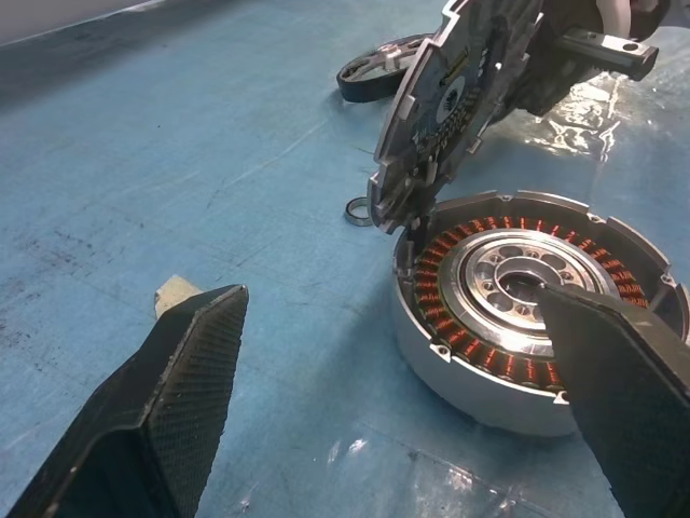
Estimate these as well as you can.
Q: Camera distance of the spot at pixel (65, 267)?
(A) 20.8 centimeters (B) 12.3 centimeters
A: A
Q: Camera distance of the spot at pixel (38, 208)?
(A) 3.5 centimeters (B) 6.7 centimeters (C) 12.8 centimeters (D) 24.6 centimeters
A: D
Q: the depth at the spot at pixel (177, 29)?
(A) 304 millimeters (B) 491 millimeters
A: B
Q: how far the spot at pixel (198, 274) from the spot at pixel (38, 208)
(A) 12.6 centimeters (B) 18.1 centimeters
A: A
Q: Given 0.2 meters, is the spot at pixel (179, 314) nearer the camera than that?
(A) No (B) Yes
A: B
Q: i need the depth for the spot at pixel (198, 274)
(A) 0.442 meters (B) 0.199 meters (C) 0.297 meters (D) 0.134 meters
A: B
